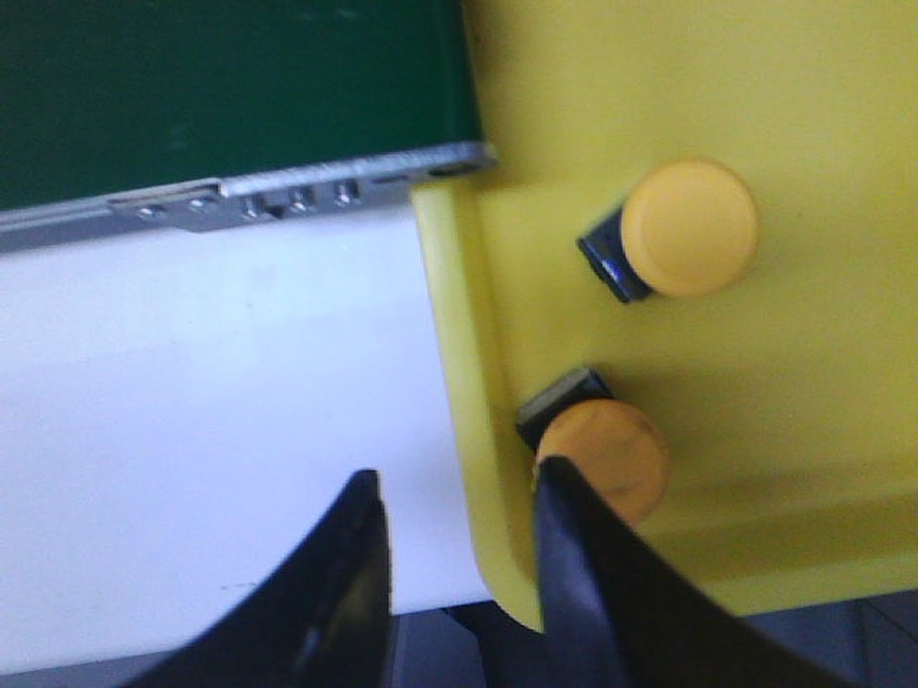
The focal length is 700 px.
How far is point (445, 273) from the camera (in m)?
0.246
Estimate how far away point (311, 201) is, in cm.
22.0
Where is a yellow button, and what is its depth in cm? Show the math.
Pixel: (690, 218)
Opposite edges: (621, 227), (758, 227)
Size in the image = 758 - 621 = 137 px
Actual size ≈ 3.7 cm
Depth = focal length * actual size / size in the image = 700 * 3.7 / 137 = 18.9 cm
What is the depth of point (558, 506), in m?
0.096
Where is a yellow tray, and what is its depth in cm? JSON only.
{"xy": [776, 380], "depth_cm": 27.4}
